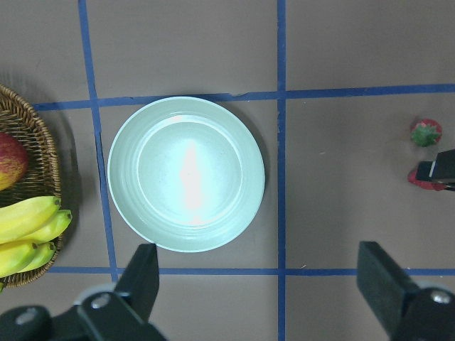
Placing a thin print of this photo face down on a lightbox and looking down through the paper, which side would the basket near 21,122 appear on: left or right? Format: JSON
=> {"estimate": "right"}
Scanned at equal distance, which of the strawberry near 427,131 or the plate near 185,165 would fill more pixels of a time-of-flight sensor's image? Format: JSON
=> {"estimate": "the plate"}
